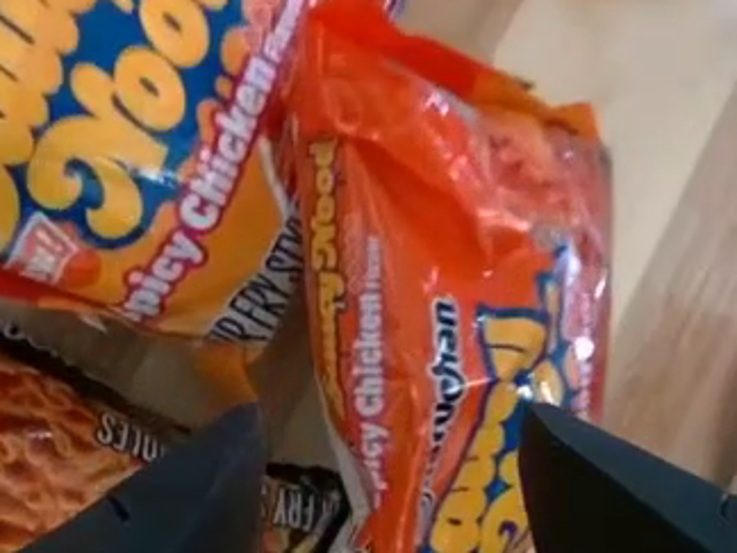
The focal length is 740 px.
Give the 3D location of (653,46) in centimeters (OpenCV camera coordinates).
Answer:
(9.6, -7.7, 25.8)

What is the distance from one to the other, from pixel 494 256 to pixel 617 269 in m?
0.116

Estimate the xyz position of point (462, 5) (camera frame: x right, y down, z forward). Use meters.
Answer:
(0.027, -0.080, 0.224)

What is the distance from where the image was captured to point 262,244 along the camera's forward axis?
0.510ft

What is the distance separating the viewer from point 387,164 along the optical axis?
0.142m

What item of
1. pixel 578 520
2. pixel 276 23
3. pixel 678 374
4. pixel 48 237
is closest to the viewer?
pixel 578 520

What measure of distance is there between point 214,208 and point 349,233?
28 mm

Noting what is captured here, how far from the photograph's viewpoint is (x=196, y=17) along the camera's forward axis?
13.9 cm

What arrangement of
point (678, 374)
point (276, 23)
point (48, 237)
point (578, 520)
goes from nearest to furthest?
point (578, 520) < point (48, 237) < point (276, 23) < point (678, 374)

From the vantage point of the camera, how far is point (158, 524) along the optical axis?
66 mm

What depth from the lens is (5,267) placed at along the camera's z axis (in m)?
0.124

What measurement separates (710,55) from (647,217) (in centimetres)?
6.4

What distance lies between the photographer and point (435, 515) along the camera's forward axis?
140 mm

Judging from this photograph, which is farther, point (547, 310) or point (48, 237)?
point (547, 310)

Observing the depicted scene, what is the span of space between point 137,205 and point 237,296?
33 millimetres

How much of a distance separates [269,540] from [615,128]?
0.566 ft

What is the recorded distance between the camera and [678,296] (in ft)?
0.866

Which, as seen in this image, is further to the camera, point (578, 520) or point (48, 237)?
point (48, 237)

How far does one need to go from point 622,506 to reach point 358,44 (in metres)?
0.102

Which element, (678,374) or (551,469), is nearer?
(551,469)

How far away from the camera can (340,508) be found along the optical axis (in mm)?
178

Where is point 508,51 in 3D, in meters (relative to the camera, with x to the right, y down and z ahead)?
(0.042, -0.068, 0.231)

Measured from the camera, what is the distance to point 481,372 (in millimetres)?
145
